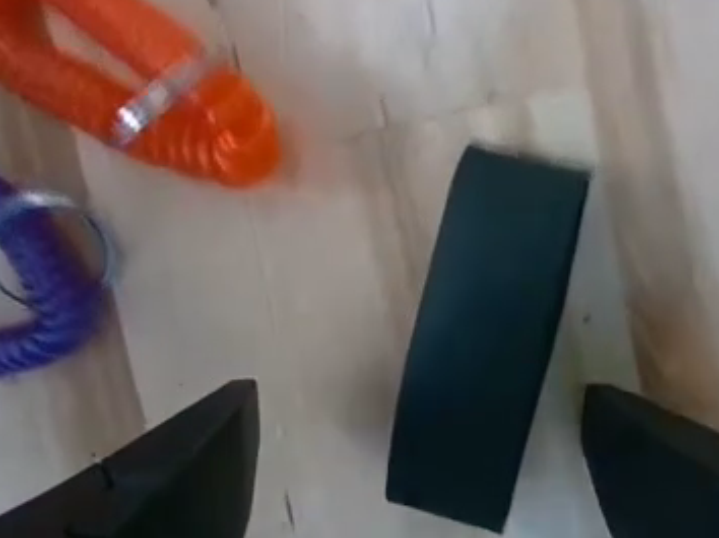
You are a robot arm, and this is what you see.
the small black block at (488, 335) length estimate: 6 cm
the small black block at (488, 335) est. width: 2 cm
